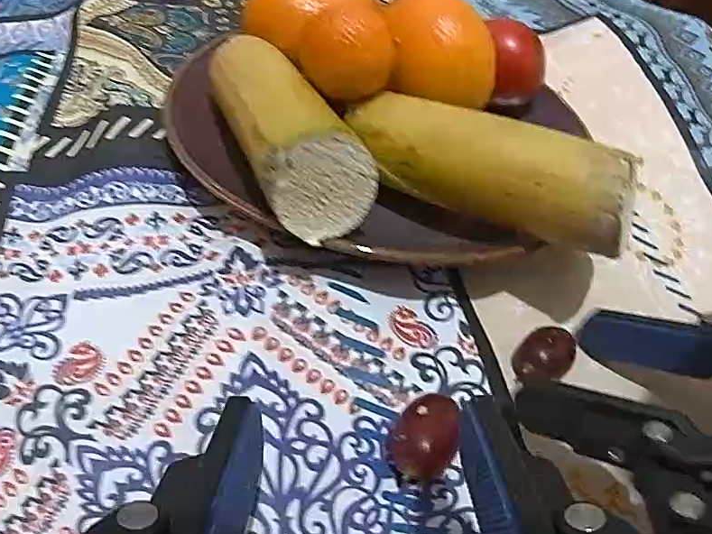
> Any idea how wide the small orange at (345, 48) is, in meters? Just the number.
0.035
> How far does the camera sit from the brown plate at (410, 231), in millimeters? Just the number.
197
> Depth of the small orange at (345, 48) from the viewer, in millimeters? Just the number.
186
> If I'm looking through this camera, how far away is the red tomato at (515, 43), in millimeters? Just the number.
246
